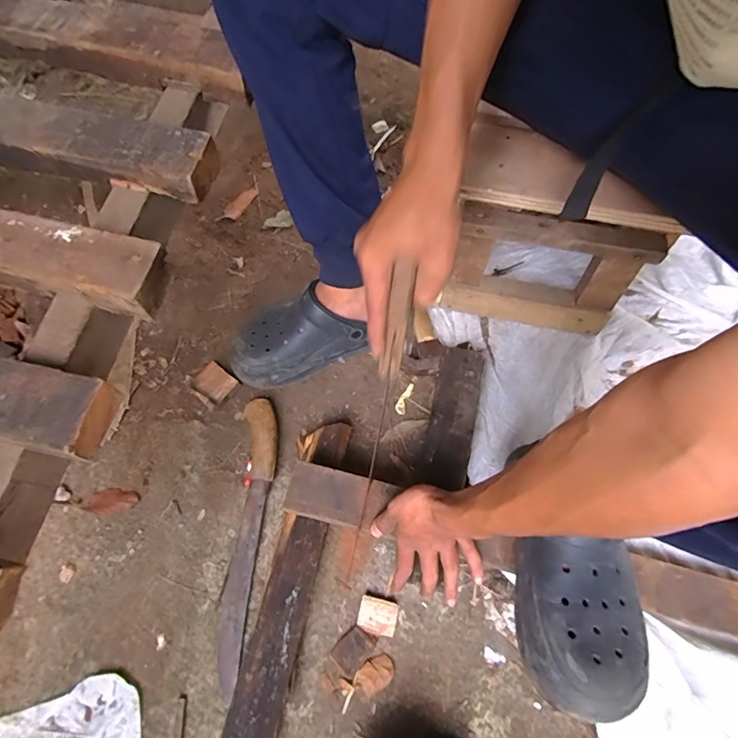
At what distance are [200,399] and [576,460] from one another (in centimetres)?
54.6

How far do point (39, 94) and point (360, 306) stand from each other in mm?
856

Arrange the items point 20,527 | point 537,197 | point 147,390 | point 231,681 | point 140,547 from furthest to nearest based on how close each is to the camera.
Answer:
point 147,390 > point 140,547 > point 231,681 > point 537,197 > point 20,527

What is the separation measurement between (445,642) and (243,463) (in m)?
0.347

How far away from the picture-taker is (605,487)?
24.6 centimetres

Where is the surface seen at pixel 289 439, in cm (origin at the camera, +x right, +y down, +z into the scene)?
(-11.5, 10.1, 65.0)

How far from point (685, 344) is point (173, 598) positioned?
0.785 meters

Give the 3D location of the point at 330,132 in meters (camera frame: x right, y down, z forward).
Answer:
(-0.042, -0.257, 0.490)

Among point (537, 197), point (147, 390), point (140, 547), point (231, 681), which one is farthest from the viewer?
point (147, 390)

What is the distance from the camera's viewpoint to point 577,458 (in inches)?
10.59

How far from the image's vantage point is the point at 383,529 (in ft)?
1.633

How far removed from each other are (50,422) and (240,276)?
0.477m

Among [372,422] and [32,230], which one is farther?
[372,422]

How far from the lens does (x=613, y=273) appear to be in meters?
0.593

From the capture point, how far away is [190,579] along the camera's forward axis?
57.2cm

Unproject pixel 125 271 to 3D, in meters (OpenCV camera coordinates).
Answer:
(-0.199, -0.079, 0.369)

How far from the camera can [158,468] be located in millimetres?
627

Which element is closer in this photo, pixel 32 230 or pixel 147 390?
pixel 32 230

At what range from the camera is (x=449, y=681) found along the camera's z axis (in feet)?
1.752

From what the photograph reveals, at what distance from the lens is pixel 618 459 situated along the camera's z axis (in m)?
0.241

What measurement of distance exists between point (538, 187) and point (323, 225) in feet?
0.814

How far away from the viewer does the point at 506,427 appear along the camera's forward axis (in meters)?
0.629
